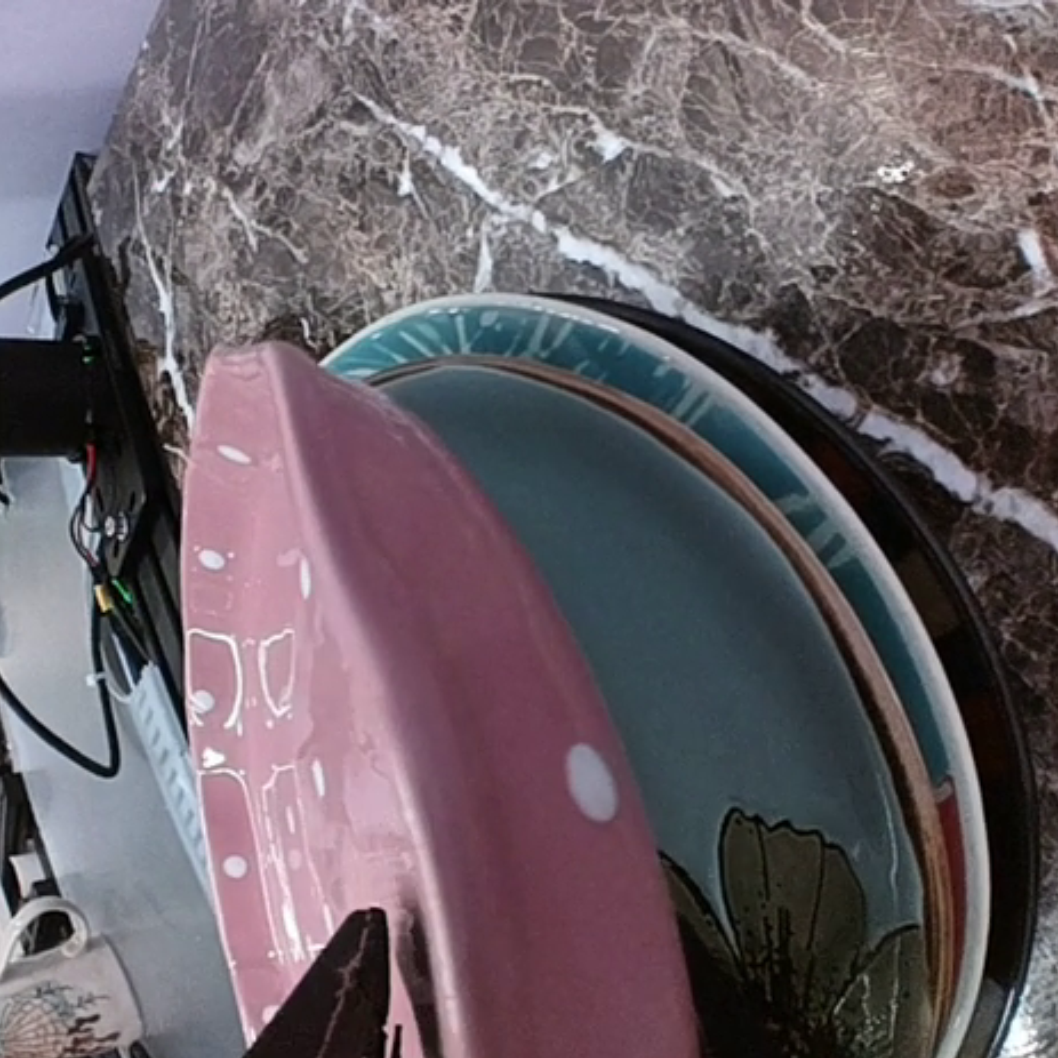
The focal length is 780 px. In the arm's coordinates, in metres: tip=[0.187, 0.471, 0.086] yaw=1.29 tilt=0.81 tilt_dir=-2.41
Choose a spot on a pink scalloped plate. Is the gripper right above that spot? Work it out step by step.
Pink scalloped plate: pixel (410, 755)
Where the gripper would land: (753, 797)
Offset right in the image ≈ 0.010 m (measured in the arm's xy plane; from this camera angle, the point appears left of the landing spot)
Offset up in the image ≈ 0.035 m
Image right, in the arm's axes = (cos(yaw), sin(yaw)) = (cos(1.29), sin(1.29)) = (0.277, 0.961)
Image up, in the arm's axes = (-sin(yaw), cos(yaw)) = (-0.961, 0.277)
Move = offset right × image right + offset up × image up = 0.010 × (0.277, 0.961) + 0.035 × (-0.961, 0.277) = (-0.031, 0.019) m
New position = tip + move = (0.187, 0.471) + (-0.031, 0.019) = (0.156, 0.490) m
Distance to move = √((-0.031)² + 0.019²) = 0.036 m
Lined up (within 0.02 m)? 0.036 ≥ 0.02, so no
